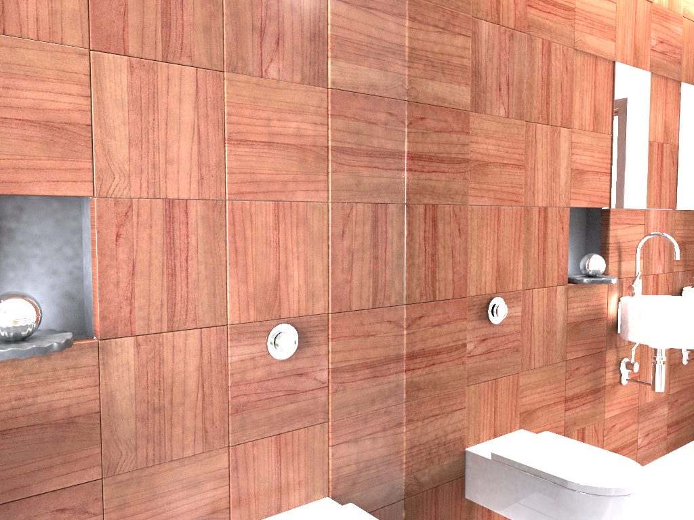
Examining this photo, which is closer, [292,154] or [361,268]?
[292,154]

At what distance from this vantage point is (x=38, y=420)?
128cm

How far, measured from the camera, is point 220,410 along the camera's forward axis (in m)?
1.54

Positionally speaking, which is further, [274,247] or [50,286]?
[274,247]

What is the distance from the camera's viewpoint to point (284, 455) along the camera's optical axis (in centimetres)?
166

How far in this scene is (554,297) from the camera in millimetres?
1478

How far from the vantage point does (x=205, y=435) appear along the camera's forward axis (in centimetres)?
151

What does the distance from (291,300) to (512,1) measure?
0.97m

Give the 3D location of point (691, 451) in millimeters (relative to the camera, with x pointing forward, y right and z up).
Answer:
(1240, 711, -396)

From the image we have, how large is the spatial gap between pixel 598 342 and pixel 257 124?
0.99 metres

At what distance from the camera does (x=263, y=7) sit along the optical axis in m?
1.54

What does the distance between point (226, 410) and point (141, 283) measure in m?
0.40

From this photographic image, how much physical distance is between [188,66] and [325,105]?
1.31ft

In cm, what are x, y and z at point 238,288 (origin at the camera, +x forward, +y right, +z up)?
(154, -28, -7)

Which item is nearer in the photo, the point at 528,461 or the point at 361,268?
the point at 528,461

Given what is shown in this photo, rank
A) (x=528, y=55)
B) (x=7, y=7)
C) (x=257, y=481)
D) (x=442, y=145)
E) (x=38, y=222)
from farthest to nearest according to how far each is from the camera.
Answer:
(x=442, y=145)
(x=257, y=481)
(x=528, y=55)
(x=38, y=222)
(x=7, y=7)

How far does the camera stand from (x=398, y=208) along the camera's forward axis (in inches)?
73.2

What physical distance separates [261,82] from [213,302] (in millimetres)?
577

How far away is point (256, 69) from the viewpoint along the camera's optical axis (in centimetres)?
154

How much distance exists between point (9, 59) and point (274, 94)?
611 millimetres

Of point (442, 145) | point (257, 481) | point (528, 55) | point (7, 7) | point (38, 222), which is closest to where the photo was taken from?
point (7, 7)

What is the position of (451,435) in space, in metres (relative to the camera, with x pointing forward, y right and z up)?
(1.77, 0.31, -0.52)

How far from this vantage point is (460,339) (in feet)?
5.66
